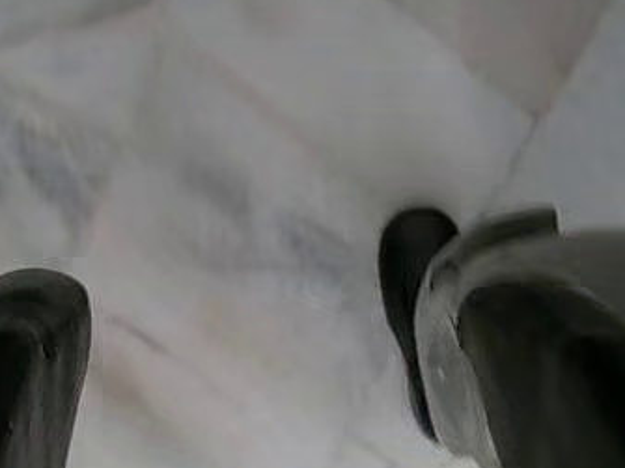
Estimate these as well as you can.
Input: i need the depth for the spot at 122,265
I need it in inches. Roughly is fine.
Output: 25 inches.
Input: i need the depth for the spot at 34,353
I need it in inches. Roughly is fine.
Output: 3 inches.
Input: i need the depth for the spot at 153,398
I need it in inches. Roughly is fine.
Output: 25 inches.
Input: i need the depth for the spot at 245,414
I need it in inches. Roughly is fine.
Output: 25 inches.
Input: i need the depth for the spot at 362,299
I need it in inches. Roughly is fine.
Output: 25 inches.
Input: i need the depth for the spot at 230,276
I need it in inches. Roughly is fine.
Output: 25 inches.
